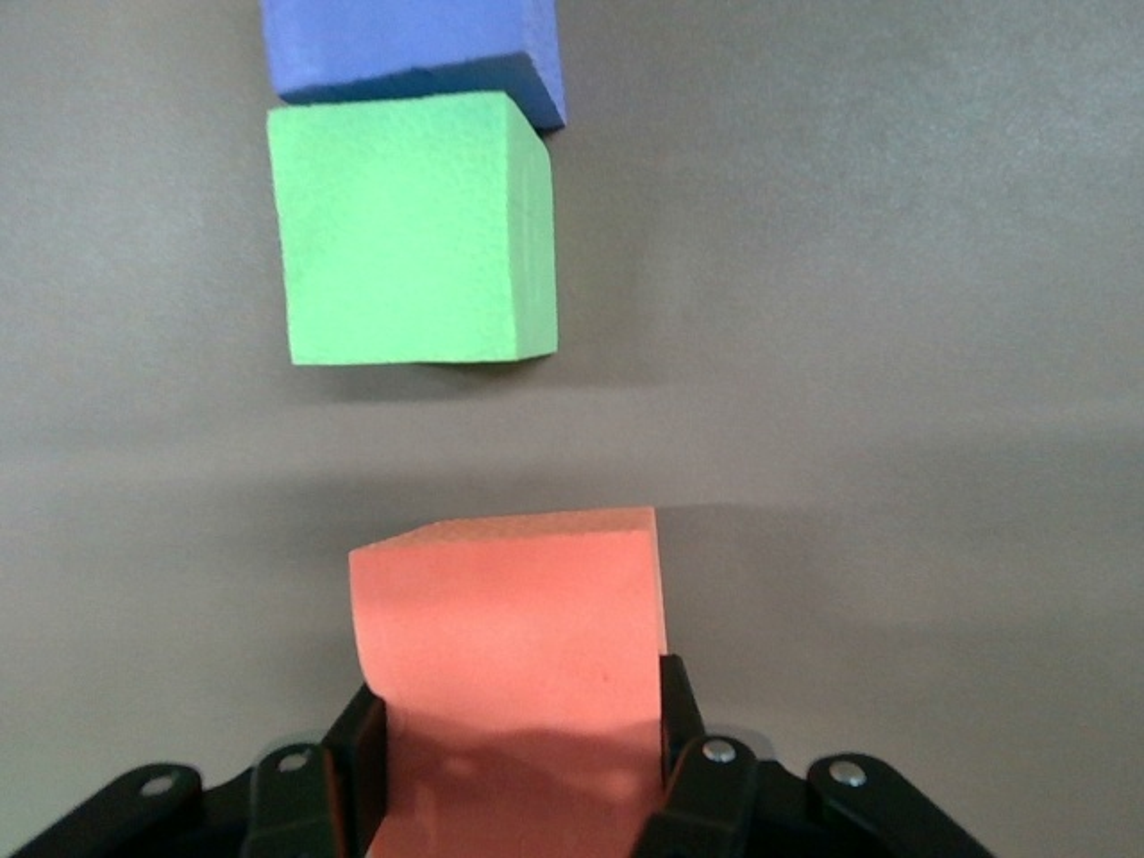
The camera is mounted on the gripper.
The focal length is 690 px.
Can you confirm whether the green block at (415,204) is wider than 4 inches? No
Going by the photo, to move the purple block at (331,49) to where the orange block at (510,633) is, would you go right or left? Right
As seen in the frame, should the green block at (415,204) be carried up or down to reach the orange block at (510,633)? Down
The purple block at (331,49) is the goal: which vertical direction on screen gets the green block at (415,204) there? Up
